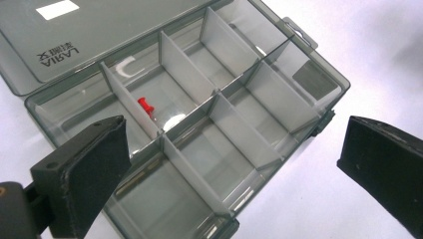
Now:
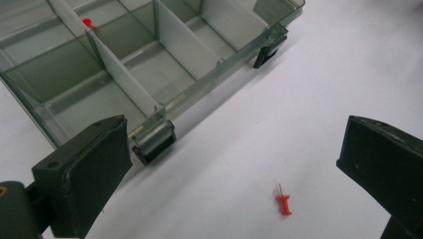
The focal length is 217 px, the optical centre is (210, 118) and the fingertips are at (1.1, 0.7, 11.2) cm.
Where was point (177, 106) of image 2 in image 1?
[245, 204]
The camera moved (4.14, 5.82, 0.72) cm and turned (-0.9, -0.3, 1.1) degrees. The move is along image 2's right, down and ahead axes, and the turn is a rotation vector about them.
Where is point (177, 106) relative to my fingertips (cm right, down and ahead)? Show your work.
Match in image 1: (245, 204)
Lens distortion: small
Corrected for the turn = (245, 204) rotated by (0.9, 0.3, -1.1) degrees = (248, 199)
Parallax in y = 199 − 106 = 93 px
Pixels from centre = 199 − 118 = 81 px
Depth = (focal length × move down − pixels from centre × move ahead) / parallax = (217 × 5.82 − 81 × 0.72) / 93 = (1262.94 − 58.32) / 93 = 1204.62 / 93 = 13.0 cm
Right of the camera = (x − centre x) × depth / focal length = (177 − 210) × 13.0 / 217 = -2.0 cm
Down from the camera = (y − centre y) × depth / focal length = (106 − 118) × 13.0 / 217 = -0.7 cm
Offset = (right, down, depth) − fingertips = (-2.0, -0.7, 13.0) − (1.1, 0.7, 11.2) = (-3.1, -1.4, 1.8) cm
Between the fingers? no
